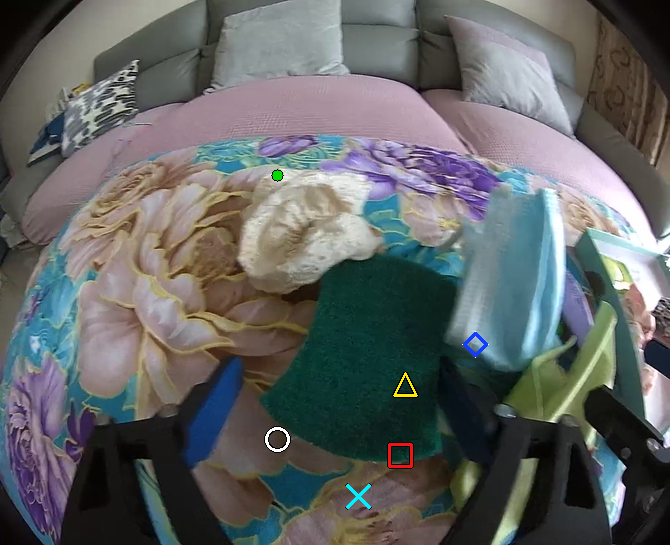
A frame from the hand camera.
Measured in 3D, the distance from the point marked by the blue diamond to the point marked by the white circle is 10.3 cm.
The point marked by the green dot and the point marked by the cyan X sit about 20.5 cm from each other.
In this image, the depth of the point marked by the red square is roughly 8.2 cm.
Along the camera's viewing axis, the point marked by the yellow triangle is 9.6 cm out.
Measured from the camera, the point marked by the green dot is 17.1 cm away.
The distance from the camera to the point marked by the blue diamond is 9.3 cm.
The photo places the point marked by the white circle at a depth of 11.1 cm.
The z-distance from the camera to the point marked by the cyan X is 9.5 cm.
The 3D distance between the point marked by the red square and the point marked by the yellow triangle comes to 3.0 cm.
